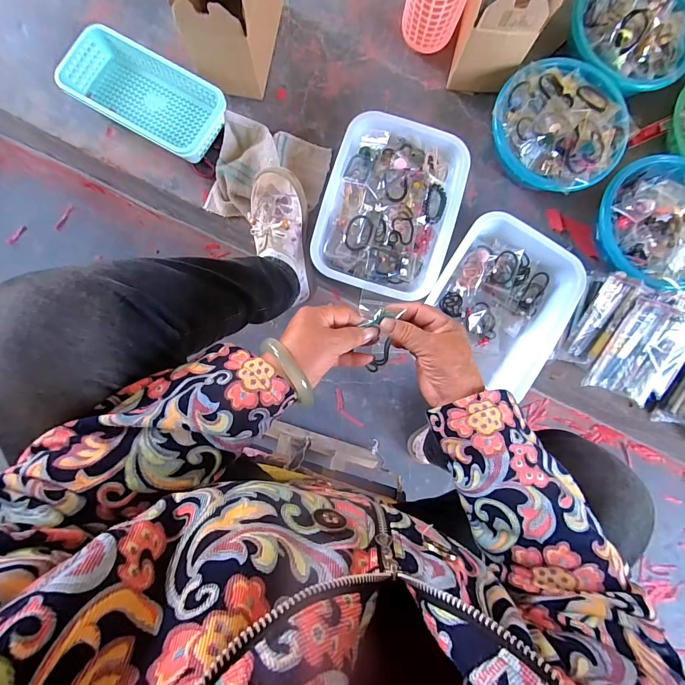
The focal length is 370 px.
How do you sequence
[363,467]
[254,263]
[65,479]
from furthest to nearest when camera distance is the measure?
[363,467], [254,263], [65,479]

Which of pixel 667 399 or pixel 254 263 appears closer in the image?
pixel 254 263

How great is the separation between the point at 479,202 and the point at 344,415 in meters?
0.510

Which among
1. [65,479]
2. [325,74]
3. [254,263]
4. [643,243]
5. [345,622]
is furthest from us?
[325,74]

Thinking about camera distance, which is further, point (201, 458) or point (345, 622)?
point (201, 458)

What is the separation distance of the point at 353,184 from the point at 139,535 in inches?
22.09

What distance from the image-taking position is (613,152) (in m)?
0.609

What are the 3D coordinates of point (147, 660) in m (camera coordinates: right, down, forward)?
(-0.084, 0.136, 0.157)

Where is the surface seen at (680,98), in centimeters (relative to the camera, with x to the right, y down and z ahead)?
(60.4, -43.6, 65.5)

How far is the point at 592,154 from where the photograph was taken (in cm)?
59.2

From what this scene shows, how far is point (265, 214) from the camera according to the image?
581 millimetres

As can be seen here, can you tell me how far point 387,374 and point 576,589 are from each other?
0.567 metres

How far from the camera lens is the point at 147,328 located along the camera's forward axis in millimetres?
333

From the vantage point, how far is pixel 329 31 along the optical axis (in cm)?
68.4

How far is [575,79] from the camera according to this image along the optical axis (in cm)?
62.2

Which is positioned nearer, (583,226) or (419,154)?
(419,154)

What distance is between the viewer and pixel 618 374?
1.922 ft

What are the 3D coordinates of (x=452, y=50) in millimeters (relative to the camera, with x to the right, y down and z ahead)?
(210, -555, 694)

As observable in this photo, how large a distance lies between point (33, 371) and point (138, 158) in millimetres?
530

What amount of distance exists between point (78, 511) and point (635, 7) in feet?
3.416

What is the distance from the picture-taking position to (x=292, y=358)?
32.5 centimetres

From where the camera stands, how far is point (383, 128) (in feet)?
1.995

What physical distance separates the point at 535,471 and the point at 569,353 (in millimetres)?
389
